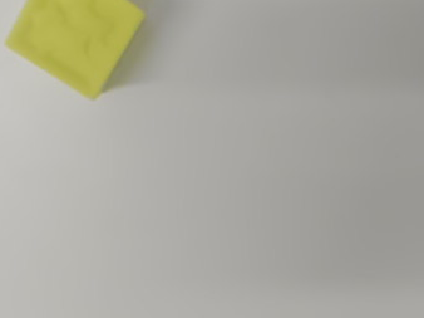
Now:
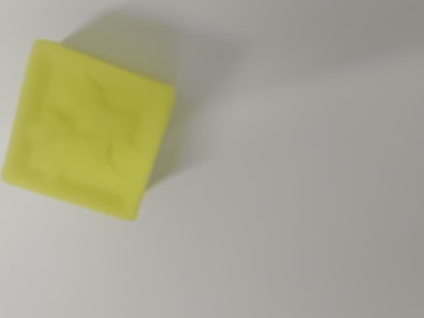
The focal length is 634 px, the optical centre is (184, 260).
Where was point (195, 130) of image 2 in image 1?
[152, 54]
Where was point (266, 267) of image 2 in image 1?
[182, 172]
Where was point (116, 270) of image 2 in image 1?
[69, 147]
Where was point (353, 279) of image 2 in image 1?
[243, 198]
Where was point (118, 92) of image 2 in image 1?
[103, 3]
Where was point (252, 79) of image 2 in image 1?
[202, 28]
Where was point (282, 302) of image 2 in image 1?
[188, 203]
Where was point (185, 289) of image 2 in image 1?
[118, 175]
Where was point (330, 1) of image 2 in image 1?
out of view
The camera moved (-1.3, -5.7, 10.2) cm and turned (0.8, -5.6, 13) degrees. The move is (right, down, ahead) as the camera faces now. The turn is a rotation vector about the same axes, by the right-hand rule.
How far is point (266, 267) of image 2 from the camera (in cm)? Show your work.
Match in image 1: (182, 172)
Lens distortion: small
Corrected for the turn = (182, 172) rotated by (-0.8, 5.6, -13) degrees = (225, 176)
Parallax in y = 176 − 267 = -91 px
Pixels from centre = 176 − 260 = -84 px
Depth = (focal length × move down − pixels from centre × move ahead) / parallax = (634 × (-5.7) − (-84) × 10.2) / (-91) = (-3613.8 − (-856.8)) / (-91) = -2757 / (-91) = 30.3 cm
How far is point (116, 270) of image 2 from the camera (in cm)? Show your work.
Match in image 1: (69, 147)
Lens distortion: small
Corrected for the turn = (69, 147) rotated by (-0.8, 5.6, -13) degrees = (111, 179)
Parallax in y = 179 − 270 = -91 px
Pixels from centre = 179 − 260 = -81 px
Depth = (focal length × move down − pixels from centre × move ahead) / parallax = (634 × (-5.7) − (-81) × 10.2) / (-91) = (-3613.8 − (-826.2)) / (-91) = -2787.6 / (-91) = 30.6 cm
